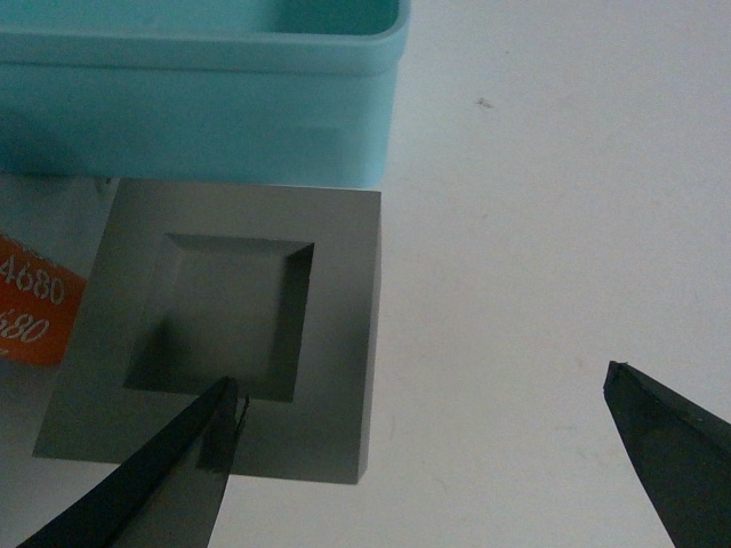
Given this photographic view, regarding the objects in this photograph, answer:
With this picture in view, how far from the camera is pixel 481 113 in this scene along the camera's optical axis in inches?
10.28

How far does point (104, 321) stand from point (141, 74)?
9.2 cm

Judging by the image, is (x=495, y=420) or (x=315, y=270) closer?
(x=315, y=270)

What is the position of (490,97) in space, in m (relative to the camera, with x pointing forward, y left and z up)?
(0.265, -0.073, 0.107)

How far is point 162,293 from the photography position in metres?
0.15

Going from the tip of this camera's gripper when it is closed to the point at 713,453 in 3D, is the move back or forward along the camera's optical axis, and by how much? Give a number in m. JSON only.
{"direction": "back", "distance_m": 0.028}

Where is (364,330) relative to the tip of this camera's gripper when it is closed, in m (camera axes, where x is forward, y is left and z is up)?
(0.033, 0.008, 0.007)

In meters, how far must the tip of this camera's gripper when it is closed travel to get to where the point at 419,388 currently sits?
0.11

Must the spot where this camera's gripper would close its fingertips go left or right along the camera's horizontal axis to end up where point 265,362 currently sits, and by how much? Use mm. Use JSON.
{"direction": "left", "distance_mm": 39}

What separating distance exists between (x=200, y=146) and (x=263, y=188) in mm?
74

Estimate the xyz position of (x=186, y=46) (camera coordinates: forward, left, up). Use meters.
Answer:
(0.149, 0.059, 0.077)

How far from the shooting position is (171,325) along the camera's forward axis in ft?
0.48

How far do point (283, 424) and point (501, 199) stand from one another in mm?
171

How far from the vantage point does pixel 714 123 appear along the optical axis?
0.26 m

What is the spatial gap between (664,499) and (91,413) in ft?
0.46

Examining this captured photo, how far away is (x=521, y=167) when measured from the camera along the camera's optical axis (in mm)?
248

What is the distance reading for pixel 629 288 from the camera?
222mm

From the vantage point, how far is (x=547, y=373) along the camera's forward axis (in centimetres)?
20.8

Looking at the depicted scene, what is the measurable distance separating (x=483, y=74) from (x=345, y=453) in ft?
0.79

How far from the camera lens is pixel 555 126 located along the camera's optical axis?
25.7 cm

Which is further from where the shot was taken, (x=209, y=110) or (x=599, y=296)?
(x=599, y=296)

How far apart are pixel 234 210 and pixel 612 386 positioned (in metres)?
0.12

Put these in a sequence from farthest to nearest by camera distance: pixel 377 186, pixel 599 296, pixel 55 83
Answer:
pixel 377 186, pixel 599 296, pixel 55 83

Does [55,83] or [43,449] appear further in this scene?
[55,83]

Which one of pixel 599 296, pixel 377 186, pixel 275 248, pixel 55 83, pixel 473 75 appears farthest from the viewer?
pixel 473 75

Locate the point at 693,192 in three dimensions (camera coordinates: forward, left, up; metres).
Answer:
(0.240, -0.175, 0.046)

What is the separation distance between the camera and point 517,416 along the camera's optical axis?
0.661 feet
